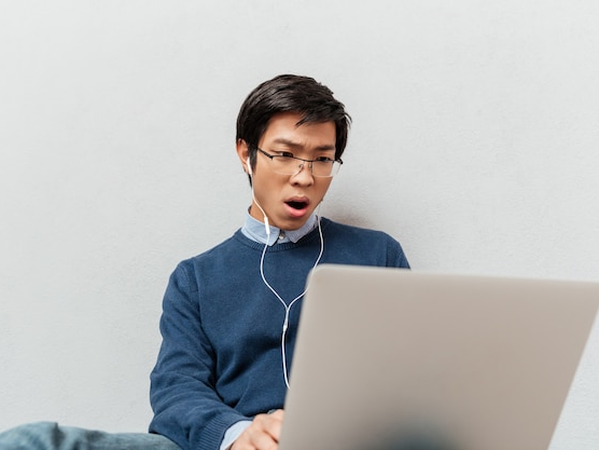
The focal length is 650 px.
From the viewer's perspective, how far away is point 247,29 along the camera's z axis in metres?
1.57

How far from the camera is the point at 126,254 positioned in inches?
64.4

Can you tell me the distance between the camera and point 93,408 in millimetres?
1668

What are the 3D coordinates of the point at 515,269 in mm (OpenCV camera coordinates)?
(505, 103, 1506)

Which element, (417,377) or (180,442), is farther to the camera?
(180,442)

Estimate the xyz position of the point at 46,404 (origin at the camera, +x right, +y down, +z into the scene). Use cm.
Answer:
(-65, 46, 167)

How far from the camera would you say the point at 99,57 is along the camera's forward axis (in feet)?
5.28

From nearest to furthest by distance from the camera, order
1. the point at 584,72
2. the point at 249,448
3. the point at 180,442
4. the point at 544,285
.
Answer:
1. the point at 544,285
2. the point at 249,448
3. the point at 180,442
4. the point at 584,72

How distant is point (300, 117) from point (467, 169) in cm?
46

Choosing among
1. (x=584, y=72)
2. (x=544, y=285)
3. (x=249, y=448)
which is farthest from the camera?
(x=584, y=72)

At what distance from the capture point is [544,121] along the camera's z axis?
1478mm

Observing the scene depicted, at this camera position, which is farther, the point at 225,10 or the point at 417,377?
the point at 225,10

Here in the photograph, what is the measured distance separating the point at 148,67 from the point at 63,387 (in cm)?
84

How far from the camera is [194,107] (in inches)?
62.9

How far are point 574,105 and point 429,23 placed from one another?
1.25ft

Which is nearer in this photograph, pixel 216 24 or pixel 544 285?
pixel 544 285

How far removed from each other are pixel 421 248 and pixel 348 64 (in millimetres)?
476

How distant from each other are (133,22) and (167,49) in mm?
108

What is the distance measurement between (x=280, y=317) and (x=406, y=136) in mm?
542

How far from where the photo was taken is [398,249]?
1434 millimetres

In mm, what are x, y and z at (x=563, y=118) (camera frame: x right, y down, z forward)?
(604, -243, 1470)

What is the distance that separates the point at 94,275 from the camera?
1.64 meters

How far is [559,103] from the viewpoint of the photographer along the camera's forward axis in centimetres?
147
